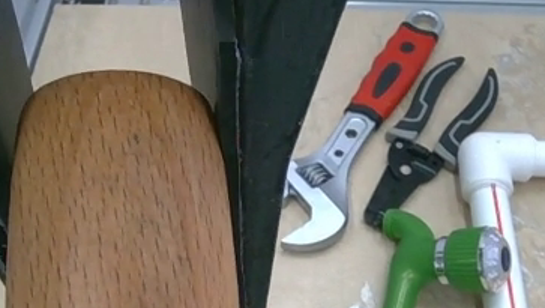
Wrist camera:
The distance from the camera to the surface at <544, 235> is 44.0 centimeters.
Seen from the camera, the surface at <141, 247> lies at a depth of 7.7 centimeters.
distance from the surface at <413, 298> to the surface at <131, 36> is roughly 32.6 centimeters
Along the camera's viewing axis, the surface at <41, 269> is 7.6 centimeters out.
